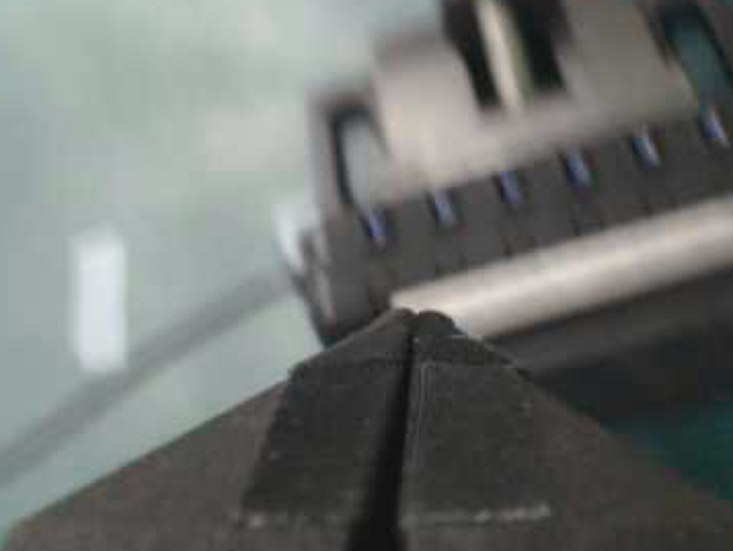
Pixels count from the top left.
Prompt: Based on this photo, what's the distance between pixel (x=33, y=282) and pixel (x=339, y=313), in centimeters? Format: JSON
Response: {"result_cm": 17.1}

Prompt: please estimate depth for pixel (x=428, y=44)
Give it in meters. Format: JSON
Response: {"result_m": 0.495}

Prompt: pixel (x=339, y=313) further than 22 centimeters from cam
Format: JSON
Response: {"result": true}

